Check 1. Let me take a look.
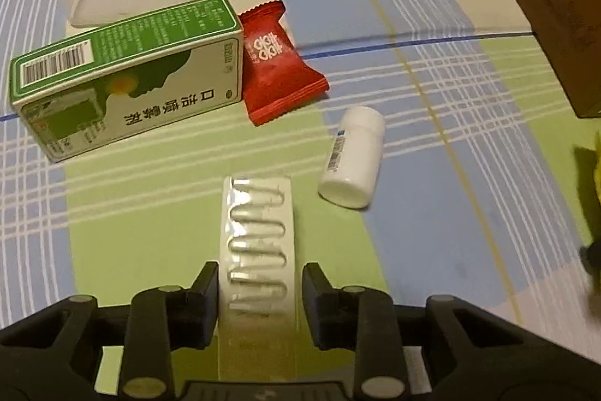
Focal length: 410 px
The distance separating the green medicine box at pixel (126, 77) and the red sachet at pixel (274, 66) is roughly 8.1 centimeters.
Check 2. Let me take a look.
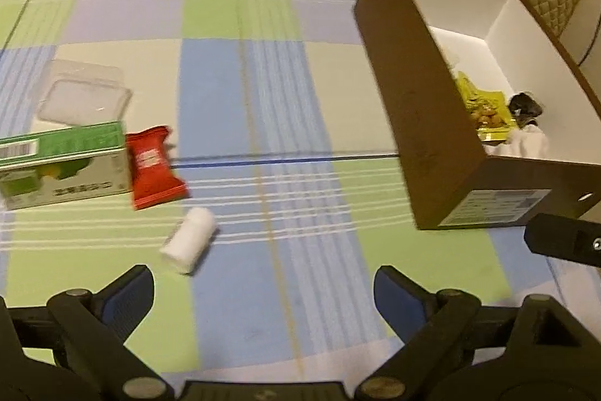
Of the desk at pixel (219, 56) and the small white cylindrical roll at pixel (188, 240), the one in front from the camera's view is the small white cylindrical roll.
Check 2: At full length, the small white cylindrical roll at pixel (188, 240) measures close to 5.0 centimeters.
